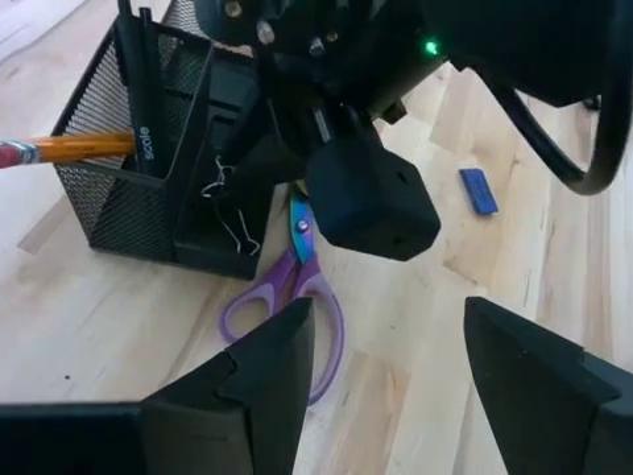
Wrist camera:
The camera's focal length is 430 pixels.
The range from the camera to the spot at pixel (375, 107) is 19.0 cm.
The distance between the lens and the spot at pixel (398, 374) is 28.9 cm.
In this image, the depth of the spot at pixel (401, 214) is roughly 15.6 cm.
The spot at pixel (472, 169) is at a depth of 39.0 cm.
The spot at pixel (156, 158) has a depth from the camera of 25.8 cm.
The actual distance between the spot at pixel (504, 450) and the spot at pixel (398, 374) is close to 21.4 cm.
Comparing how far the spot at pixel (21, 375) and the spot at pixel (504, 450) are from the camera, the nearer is the spot at pixel (504, 450).
